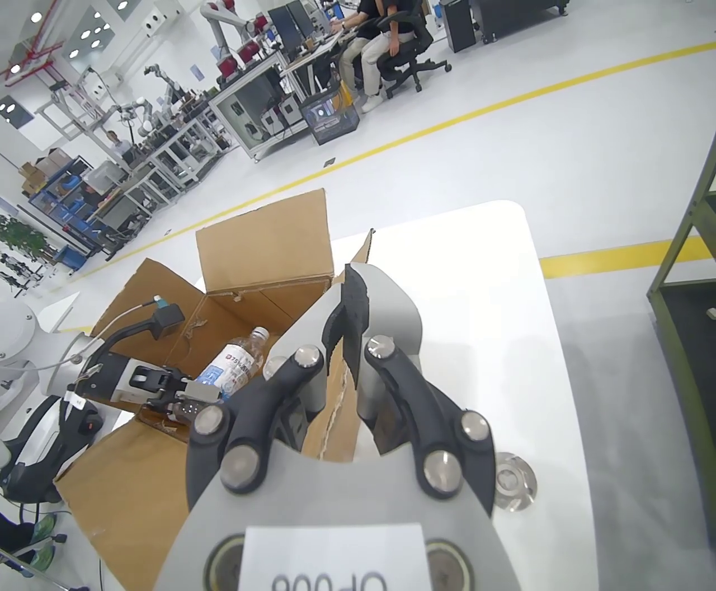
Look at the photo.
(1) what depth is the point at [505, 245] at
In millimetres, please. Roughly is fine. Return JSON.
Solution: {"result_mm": 442}
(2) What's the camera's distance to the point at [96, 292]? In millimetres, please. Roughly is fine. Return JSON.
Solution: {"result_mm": 3498}
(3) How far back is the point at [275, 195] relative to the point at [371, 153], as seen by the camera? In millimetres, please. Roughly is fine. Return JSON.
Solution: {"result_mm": 407}
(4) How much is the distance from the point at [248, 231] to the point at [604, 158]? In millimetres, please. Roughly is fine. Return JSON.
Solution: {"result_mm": 1634}
